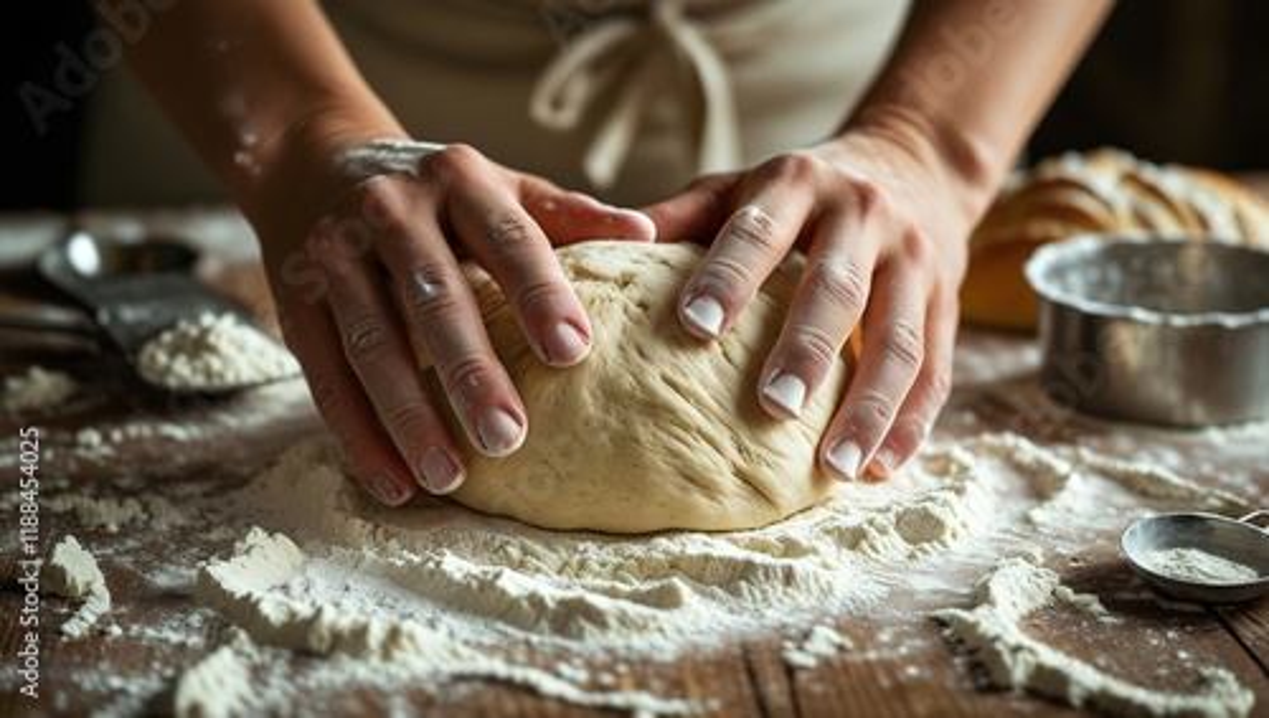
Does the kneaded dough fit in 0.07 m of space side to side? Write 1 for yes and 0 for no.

0

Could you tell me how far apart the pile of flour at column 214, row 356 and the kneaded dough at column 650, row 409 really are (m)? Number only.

0.303

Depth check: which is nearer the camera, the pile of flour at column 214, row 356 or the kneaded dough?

kneaded dough

